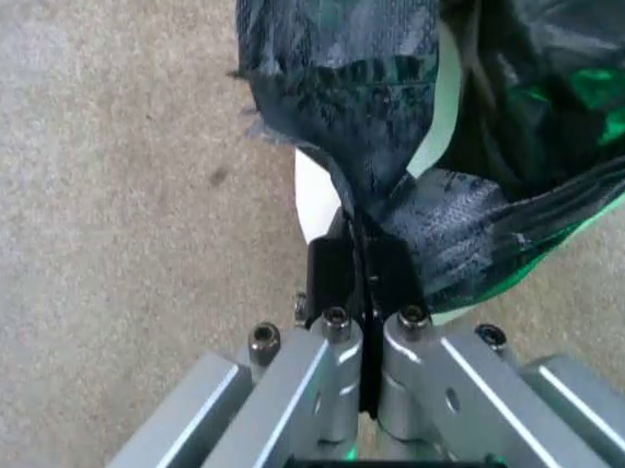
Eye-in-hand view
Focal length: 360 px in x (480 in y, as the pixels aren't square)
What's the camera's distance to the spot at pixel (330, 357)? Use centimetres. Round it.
8 centimetres

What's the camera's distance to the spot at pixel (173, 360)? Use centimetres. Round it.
28 centimetres

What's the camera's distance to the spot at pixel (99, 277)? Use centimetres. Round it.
30 centimetres

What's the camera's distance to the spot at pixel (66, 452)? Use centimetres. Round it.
25 centimetres

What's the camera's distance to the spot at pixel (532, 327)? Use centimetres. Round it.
34 centimetres

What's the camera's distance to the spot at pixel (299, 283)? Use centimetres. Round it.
32 centimetres

